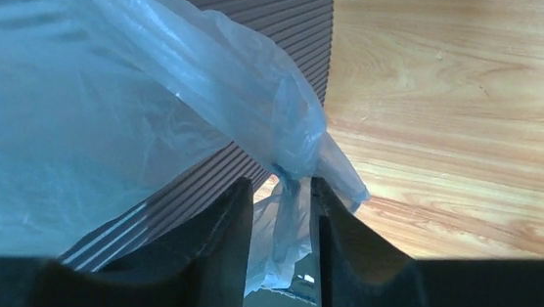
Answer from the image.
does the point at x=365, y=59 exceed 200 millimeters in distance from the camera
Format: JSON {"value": true}
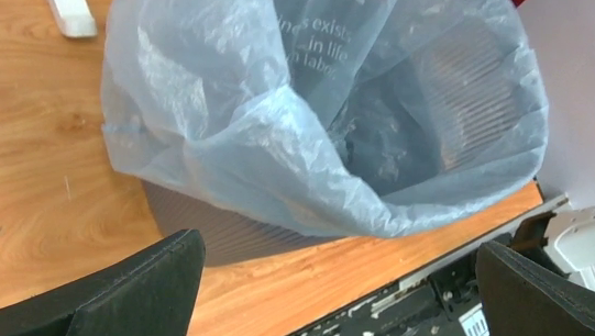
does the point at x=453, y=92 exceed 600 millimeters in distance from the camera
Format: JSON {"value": false}
